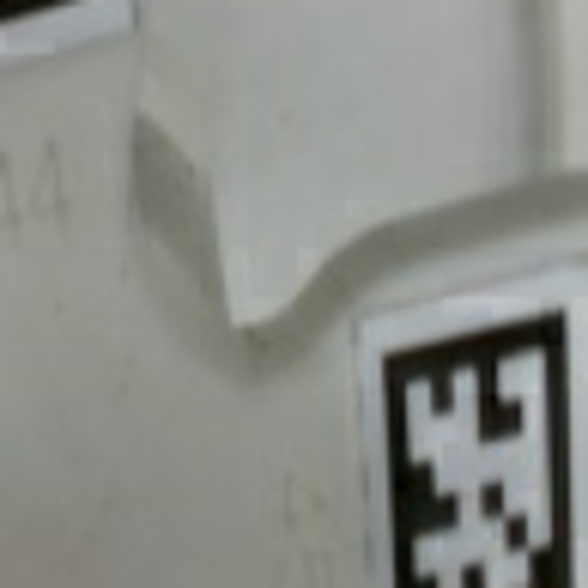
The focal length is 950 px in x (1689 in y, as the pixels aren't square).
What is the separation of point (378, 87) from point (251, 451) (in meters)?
0.115

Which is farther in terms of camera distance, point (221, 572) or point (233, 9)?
point (233, 9)

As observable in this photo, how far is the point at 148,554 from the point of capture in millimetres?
102

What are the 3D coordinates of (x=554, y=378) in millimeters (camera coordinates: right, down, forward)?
(28, 5, 106)

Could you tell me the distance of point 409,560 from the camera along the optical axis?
107 mm

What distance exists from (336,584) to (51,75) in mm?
43

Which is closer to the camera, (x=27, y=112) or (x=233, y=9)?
(x=27, y=112)

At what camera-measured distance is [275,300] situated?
0.215m

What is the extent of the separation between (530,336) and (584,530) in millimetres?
15

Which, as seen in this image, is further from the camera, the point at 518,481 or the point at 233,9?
the point at 233,9

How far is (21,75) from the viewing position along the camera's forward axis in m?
0.093

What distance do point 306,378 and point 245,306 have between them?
113 millimetres

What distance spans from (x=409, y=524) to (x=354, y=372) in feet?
0.039

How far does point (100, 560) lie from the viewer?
10.1 cm

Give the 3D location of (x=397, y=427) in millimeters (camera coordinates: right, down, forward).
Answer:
(11, 8, 104)

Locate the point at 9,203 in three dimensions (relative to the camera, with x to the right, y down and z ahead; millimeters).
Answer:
(-29, -5, 94)

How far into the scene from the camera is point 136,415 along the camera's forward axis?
0.100 meters

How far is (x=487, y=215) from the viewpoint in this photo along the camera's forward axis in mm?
107

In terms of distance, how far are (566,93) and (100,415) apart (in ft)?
0.436

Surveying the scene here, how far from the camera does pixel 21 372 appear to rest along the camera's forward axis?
9.7 centimetres

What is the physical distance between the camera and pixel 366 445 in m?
0.104
